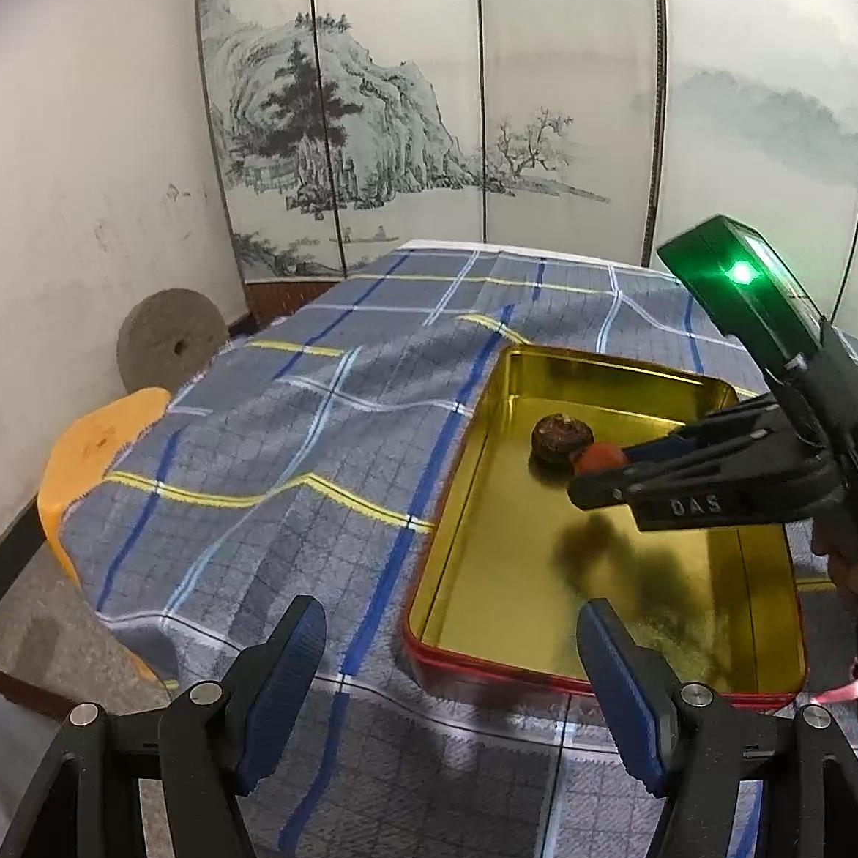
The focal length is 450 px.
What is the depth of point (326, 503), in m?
0.253
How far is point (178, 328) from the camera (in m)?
1.288
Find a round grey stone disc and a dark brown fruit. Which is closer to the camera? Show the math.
Round grey stone disc: at (173, 334), depth ≈ 127.5 cm
Dark brown fruit: at (558, 436), depth ≈ 27.9 cm
Depths: 27.9 < 127.5
Closer: dark brown fruit
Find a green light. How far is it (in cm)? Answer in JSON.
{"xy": [741, 274], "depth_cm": 10.4}
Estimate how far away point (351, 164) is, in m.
1.093
